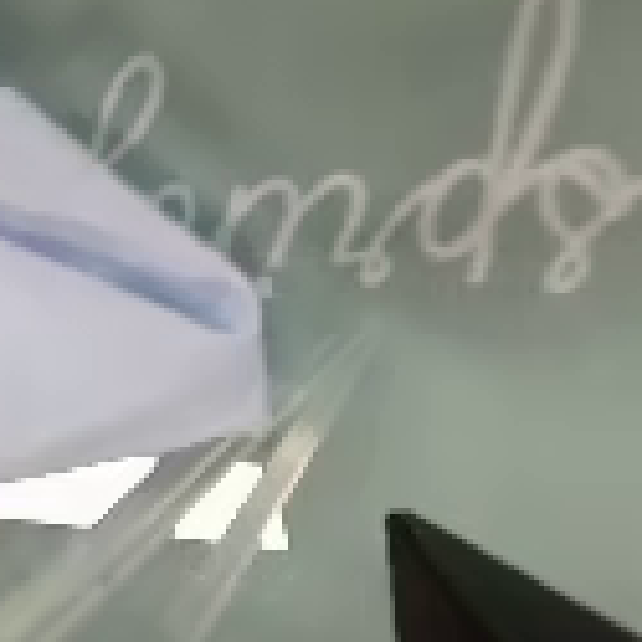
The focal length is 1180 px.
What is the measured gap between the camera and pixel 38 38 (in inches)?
8.01

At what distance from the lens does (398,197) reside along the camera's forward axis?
0.190 metres

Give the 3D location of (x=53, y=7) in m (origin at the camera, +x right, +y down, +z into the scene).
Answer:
(-0.046, -0.054, 0.200)

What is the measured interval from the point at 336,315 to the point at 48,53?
6.9 cm

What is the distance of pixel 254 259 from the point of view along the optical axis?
20.6 cm

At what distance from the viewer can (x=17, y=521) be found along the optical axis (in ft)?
0.871

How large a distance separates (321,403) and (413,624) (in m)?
0.044

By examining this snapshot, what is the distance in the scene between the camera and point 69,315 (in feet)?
0.713

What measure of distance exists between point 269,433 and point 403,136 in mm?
66

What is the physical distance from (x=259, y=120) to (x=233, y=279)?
30 mm

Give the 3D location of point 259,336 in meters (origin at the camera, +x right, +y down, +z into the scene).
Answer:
(-0.011, 0.003, 0.211)

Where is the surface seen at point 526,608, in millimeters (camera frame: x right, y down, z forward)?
(26, 37, 158)

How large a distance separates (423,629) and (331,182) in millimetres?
71

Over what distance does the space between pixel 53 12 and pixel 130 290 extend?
5.1 centimetres

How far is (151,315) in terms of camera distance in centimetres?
21.3

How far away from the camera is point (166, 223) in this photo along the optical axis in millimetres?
208

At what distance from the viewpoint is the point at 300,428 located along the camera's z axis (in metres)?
0.219

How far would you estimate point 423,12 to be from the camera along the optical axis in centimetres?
17.5
